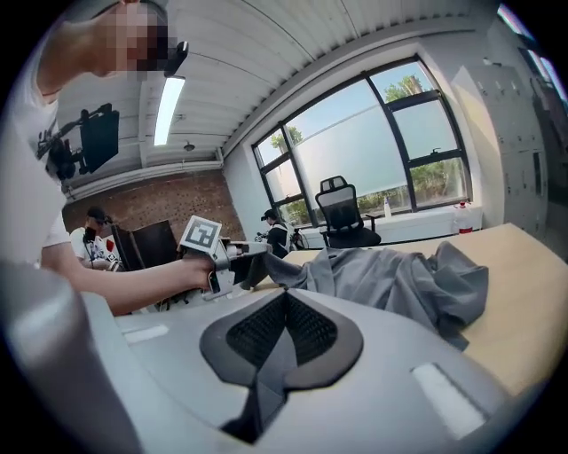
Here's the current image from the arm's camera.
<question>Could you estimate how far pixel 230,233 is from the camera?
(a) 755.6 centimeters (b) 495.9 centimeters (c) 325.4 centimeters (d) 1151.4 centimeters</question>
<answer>c</answer>
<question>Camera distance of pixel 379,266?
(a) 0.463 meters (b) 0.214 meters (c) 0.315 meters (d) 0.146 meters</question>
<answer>c</answer>
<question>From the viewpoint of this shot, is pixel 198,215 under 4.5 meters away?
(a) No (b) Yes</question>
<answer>b</answer>
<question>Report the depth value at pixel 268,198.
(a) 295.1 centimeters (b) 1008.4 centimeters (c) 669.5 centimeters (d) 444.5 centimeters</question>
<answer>a</answer>
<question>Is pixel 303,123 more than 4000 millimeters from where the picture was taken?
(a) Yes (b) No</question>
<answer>b</answer>
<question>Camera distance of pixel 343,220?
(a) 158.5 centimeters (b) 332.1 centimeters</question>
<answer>a</answer>
